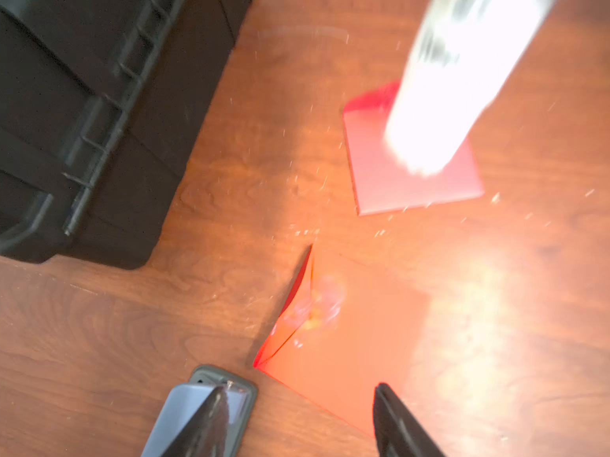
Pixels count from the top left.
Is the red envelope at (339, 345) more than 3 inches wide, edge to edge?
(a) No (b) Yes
b
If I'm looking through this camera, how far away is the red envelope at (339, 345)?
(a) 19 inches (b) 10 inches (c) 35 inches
b
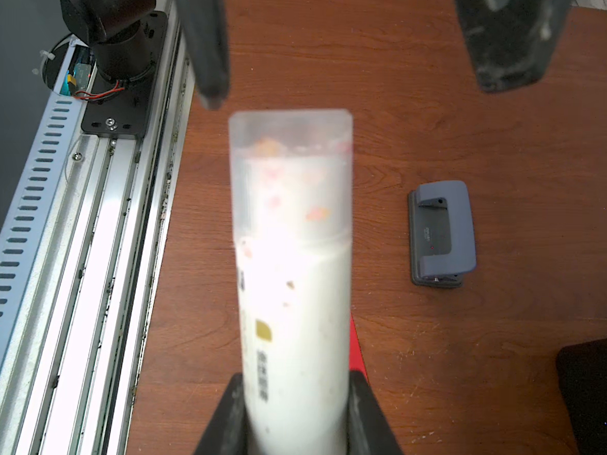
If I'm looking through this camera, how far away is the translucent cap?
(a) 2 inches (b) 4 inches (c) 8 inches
a
